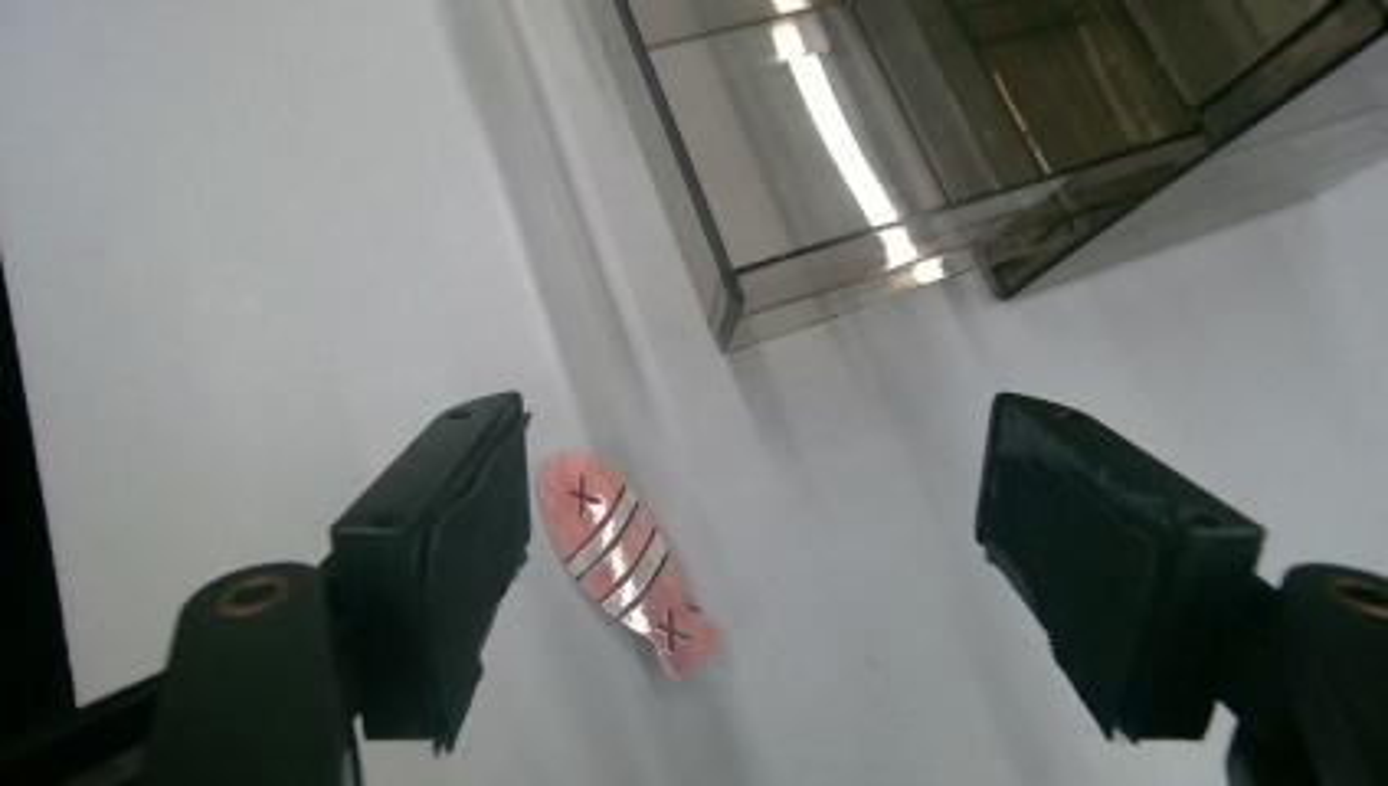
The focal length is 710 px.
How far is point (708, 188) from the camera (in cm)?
20.0
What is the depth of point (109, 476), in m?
0.152
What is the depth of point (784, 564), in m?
0.172
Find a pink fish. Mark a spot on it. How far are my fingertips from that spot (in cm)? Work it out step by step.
Where the fingertips would meet: at (749, 434), depth ≈ 11.2 cm
Pink fish: at (600, 522), depth ≈ 16.1 cm
Ahead = object depth − fingertip depth = 16.1 − 11.2 = 4.9 cm
Right of the fingertips ≈ -3.0 cm
Down from the fingertips ≈ 2.3 cm
Total distance = √(ahead² + right² + down²) = √(4.9² + (-3.0)² + 2.3²) = 6.2 cm
